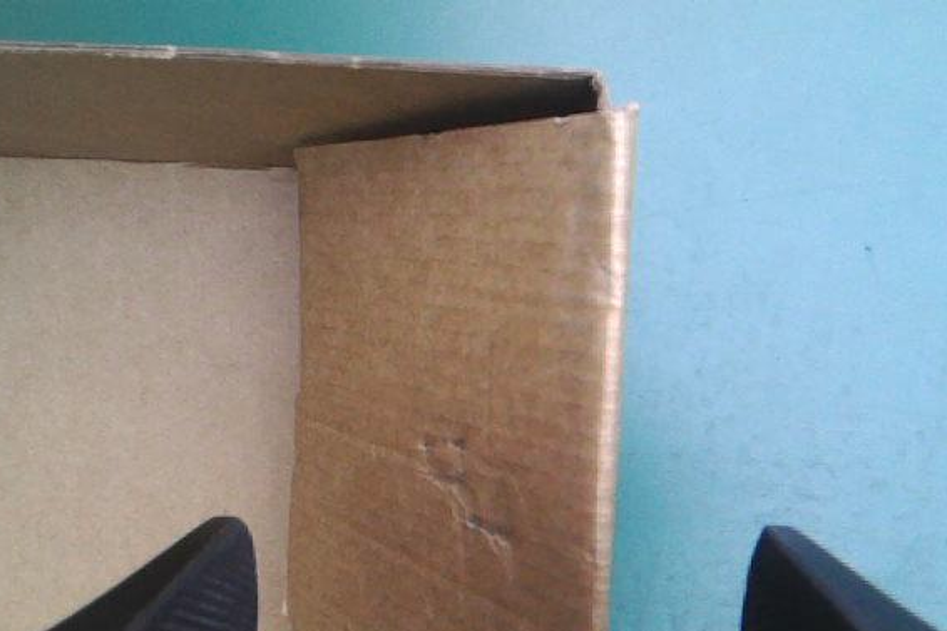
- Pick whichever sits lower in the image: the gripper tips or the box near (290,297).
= the gripper tips
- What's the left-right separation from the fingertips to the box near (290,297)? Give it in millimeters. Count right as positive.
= -62
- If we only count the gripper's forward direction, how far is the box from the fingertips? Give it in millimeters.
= 136
